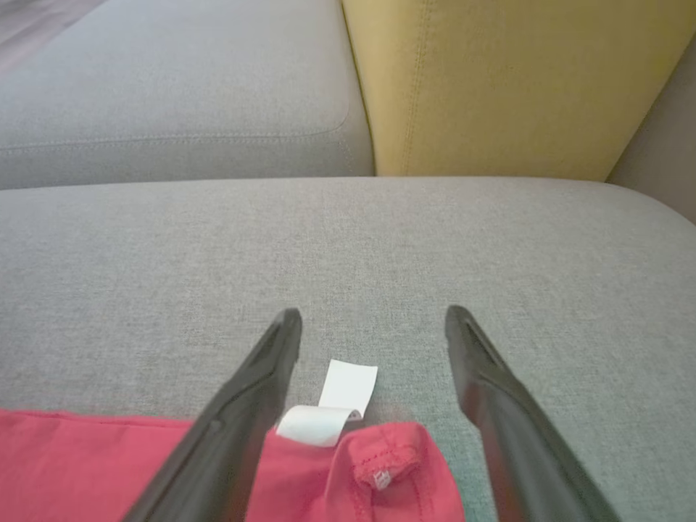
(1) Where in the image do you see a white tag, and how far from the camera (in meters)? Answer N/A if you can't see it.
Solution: (x=338, y=403), 0.168 meters
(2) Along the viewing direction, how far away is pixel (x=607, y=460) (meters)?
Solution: 0.153 meters
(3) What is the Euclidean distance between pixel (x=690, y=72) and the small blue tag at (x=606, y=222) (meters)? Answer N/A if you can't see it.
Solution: N/A
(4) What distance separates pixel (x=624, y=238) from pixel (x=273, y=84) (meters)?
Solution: 0.446 meters
